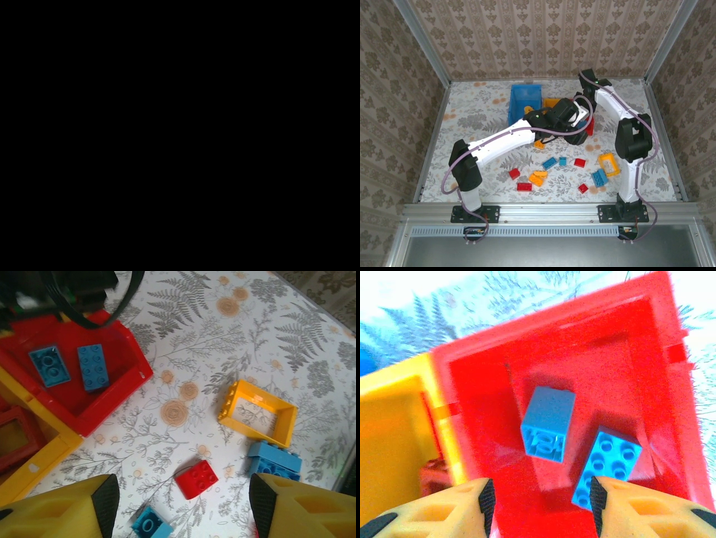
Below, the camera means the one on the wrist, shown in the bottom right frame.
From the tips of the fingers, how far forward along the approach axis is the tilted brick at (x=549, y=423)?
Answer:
approx. 6.0 cm
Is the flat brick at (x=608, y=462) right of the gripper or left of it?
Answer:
right
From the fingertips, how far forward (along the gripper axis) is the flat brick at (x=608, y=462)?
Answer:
approx. 5.7 cm
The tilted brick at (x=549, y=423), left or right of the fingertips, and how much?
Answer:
right 0.6 cm
